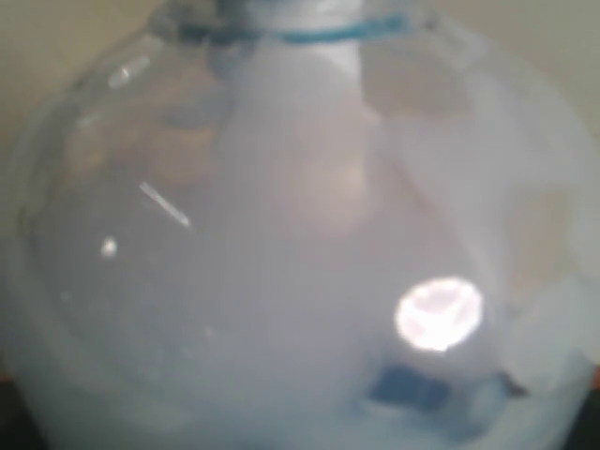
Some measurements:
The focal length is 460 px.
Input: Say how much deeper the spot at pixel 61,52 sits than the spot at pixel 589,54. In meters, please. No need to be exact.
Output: roughly 0.12 meters
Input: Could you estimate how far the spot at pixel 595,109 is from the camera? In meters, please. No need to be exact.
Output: roughly 0.34 meters
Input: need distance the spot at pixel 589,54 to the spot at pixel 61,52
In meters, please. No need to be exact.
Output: roughly 0.44 meters
